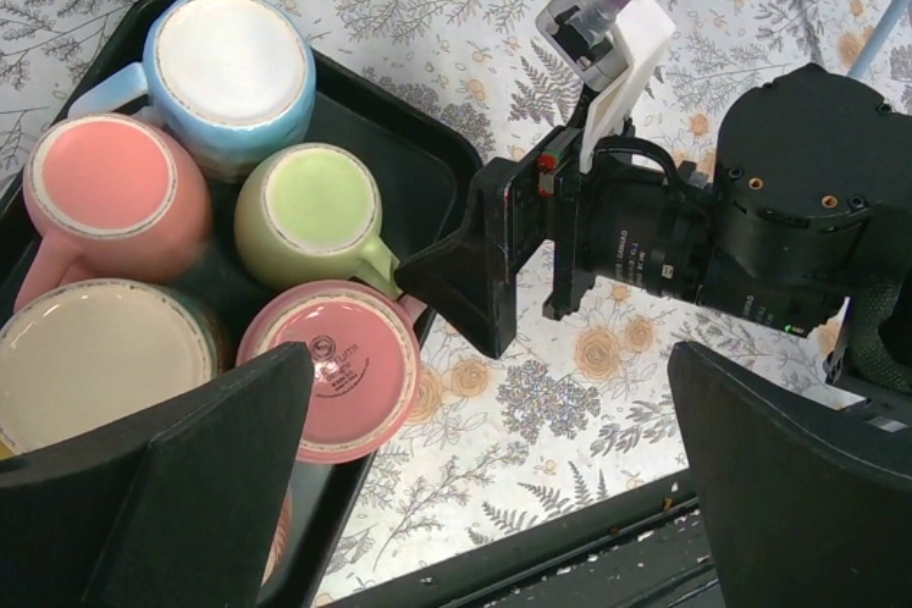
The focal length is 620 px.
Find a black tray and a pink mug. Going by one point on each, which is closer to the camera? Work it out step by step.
Black tray: at (421, 157), depth ≈ 44.0 cm
Pink mug: at (353, 327), depth ≈ 29.5 cm
Compare the depths: 29.5 < 44.0
Closer to the camera: pink mug
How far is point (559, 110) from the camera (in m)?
0.492
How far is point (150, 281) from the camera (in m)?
0.311
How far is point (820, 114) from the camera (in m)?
0.199
